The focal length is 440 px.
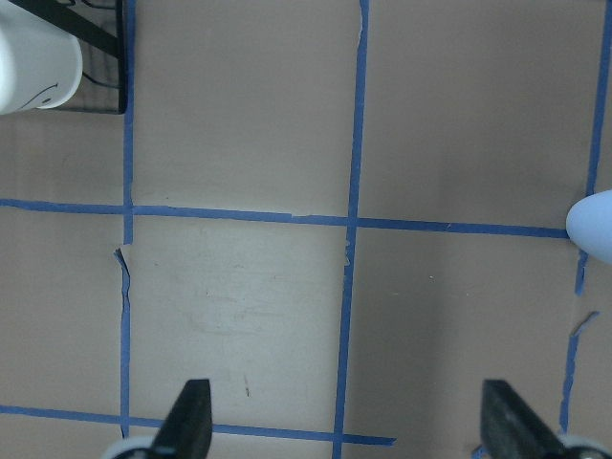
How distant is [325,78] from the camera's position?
45.5 cm

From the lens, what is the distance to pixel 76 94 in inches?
18.20

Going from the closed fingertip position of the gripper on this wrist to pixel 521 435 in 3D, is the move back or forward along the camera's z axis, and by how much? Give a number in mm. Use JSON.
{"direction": "back", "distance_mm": 43}

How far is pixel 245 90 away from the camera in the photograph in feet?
1.508

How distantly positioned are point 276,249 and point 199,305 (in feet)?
0.346

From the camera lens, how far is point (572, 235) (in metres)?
0.446

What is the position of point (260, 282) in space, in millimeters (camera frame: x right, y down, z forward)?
(-52, 55, 477)

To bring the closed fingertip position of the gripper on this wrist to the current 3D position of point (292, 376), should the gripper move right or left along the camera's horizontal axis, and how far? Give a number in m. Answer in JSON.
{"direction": "left", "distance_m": 0.030}

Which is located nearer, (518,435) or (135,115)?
(518,435)

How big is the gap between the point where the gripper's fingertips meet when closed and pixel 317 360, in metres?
0.332

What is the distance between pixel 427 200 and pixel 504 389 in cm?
34.2

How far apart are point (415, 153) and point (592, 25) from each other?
0.213m

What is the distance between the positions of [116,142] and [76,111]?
5.3 cm

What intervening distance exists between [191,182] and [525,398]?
425 mm

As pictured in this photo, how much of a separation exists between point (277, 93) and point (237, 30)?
7.6cm

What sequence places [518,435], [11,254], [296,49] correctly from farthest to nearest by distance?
[11,254], [296,49], [518,435]

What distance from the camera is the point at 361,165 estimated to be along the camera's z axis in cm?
46.1

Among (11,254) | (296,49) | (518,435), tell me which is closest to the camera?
(518,435)

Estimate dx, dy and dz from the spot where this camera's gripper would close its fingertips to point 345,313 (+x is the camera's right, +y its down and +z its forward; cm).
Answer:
(2.7, 3.0, 31.5)

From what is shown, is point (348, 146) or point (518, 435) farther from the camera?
point (348, 146)

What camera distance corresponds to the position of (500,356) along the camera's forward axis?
47.2 cm

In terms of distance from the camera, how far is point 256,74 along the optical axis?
0.458m

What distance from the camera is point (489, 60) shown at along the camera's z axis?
1.462ft

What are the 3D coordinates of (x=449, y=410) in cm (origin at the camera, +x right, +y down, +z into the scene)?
(15.3, 19.4, 48.0)

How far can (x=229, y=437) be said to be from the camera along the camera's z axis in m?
0.495

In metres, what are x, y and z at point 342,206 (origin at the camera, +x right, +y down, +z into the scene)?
(0.036, -0.027, 0.466)
